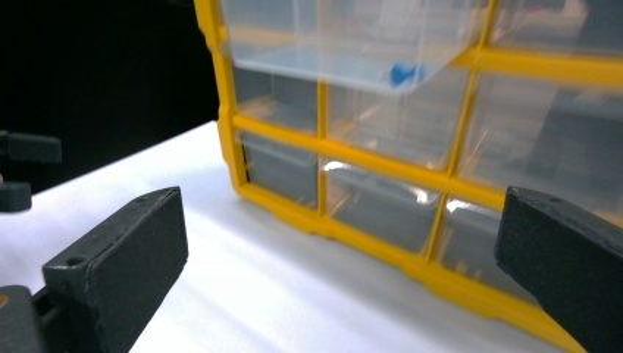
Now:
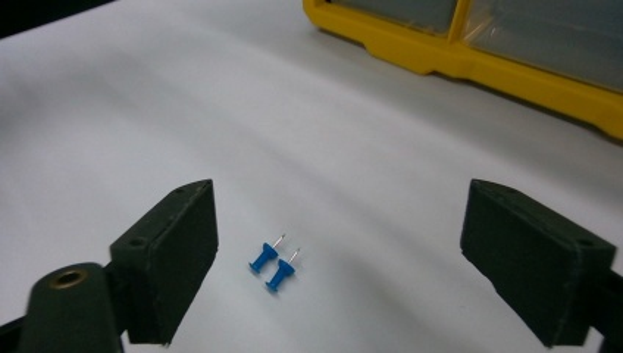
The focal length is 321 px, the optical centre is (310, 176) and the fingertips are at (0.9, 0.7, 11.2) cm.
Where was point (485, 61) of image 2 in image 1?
[340, 229]
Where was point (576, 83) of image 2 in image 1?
[387, 244]
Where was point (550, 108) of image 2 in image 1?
[379, 258]
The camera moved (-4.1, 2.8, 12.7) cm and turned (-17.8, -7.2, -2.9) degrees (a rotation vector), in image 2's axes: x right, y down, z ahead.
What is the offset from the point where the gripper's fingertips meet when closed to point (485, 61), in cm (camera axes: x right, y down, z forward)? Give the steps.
In image 1: (340, 229)
Lens distortion: small
Corrected for the turn = (340, 229) rotated by (17.8, 7.2, 2.9) degrees = (381, 131)
Disparity in x = 381 - 485 = -104 px
Pixels from centre = 381 - 310 = 71 px
Depth = (focal length · move right - pixels from centre · move ahead) / disparity = (321 · (-4.1) - 71 · 12.7) / (-104) = (-1316.1 - 901.7) / (-104) = -2217.8 / (-104) = 21.3 cm
Right of the camera = (x - centre x) · depth / focal length = (485 - 310) · 21.3 / 321 = 11.6 cm
Down from the camera = (y - centre y) · depth / focal length = (61 - 176) · 21.3 / 321 = -7.6 cm
From the fingertips = (right, down, depth) - fingertips = (11.6, -7.6, 21.3) - (0.9, 0.7, 11.2) = (10.7, -8.3, 10.1) cm
Would closing now pinch that exact spot? no
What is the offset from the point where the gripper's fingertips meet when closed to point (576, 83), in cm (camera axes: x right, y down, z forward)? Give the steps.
In image 1: (387, 244)
Lens distortion: small
Corrected for the turn = (387, 244) rotated by (17.8, 7.2, 2.9) degrees = (428, 149)
Disparity in x = 428 - 576 = -148 px
Pixels from centre = 428 - 310 = 118 px
Depth = (focal length · move right - pixels from centre · move ahead) / disparity = (321 · (-4.1) - 118 · 12.7) / (-148) = (-1316.1 - 1498.6) / (-148) = -2814.7 / (-148) = 19.0 cm
Right of the camera ≈ 15.9 cm
Down from the camera ≈ -5.6 cm
From the fingertips = (right, down, depth) - fingertips = (15.9, -5.6, 19.0) - (0.9, 0.7, 11.2) = (15.0, -6.3, 7.8) cm
Would closing now pinch that exact spot? no
